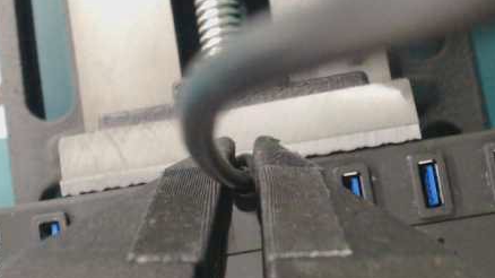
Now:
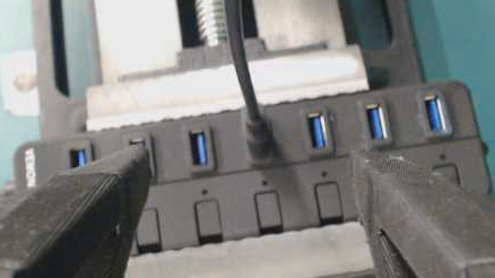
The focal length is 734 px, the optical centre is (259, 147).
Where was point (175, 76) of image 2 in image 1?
[171, 119]
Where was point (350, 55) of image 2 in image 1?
[398, 93]
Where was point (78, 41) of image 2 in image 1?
[52, 42]
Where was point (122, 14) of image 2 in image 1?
[103, 22]
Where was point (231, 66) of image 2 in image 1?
[242, 106]
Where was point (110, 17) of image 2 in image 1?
[87, 26]
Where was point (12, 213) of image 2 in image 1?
on the gripper
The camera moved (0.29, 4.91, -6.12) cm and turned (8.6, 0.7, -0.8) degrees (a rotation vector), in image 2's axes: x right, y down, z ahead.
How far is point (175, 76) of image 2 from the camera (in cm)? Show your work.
Same point in image 1: (171, 119)
Lens distortion: small
Corrected for the turn = (171, 119) rotated by (-8.6, -0.7, 0.8) degrees = (161, 228)
Parallax in y = 228 - 76 = 152 px
Pixels from centre = 228 - 147 = 81 px
Depth = (focal length * move down - pixels from centre * move ahead) / parallax = (734 * 4.91 - 81 * (-6.12)) / 152 = (3603.94 - (-495.72)) / 152 = 4099.66 / 152 = 27.0 cm
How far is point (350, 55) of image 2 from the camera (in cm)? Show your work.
Same point in image 1: (398, 93)
Lens distortion: small
Corrected for the turn = (398, 93) rotated by (-8.6, -0.7, 0.8) degrees = (389, 205)
Parallax in y = 205 - 55 = 150 px
Pixels from centre = 205 - 147 = 58 px
Depth = (focal length * move down - pixels from centre * move ahead) / parallax = (734 * 4.91 - 58 * (-6.12)) / 150 = (3603.94 - (-354.96)) / 150 = 3958.9 / 150 = 26.4 cm
